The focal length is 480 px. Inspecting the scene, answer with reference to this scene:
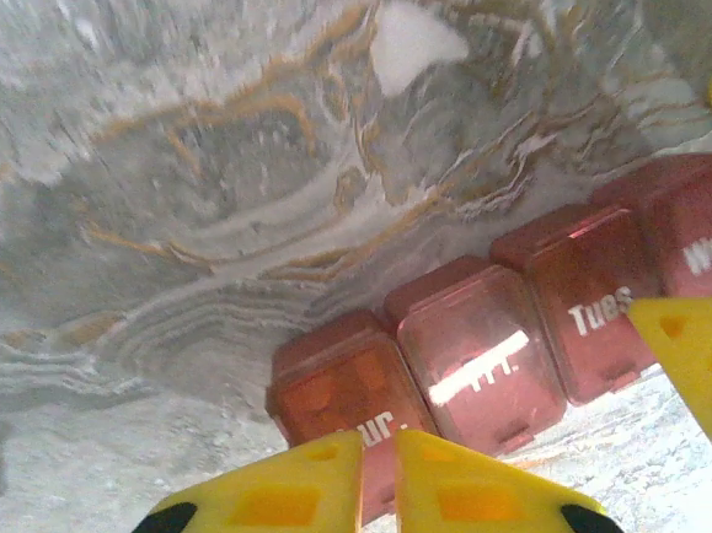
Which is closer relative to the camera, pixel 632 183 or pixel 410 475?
pixel 410 475

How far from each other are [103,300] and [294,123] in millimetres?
56

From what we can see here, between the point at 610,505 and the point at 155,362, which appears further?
the point at 610,505

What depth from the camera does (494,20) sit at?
107 millimetres

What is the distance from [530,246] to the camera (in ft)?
0.33

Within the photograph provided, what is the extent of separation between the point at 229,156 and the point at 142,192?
19 mm

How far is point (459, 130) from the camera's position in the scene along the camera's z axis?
111 mm

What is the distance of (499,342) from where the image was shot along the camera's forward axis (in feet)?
0.32

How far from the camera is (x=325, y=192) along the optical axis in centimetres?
10.9

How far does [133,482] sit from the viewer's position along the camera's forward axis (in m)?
0.11

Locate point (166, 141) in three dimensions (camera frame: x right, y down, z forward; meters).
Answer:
(-0.039, -0.026, 0.101)

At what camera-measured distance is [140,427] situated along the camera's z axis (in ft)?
0.37

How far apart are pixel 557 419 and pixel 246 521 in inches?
2.84

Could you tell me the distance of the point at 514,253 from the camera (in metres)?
0.10

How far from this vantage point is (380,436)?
0.10 m

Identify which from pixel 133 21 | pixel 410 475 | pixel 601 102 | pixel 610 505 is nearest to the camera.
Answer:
pixel 410 475

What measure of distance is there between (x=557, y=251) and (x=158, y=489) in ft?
0.35

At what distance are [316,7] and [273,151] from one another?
3.1cm

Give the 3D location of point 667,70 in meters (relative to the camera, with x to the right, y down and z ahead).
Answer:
(0.077, -0.049, 0.117)

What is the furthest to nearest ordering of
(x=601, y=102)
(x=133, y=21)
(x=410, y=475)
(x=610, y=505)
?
1. (x=610, y=505)
2. (x=601, y=102)
3. (x=133, y=21)
4. (x=410, y=475)

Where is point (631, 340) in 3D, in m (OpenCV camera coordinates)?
(0.061, 0.016, 0.103)

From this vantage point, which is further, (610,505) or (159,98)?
(610,505)
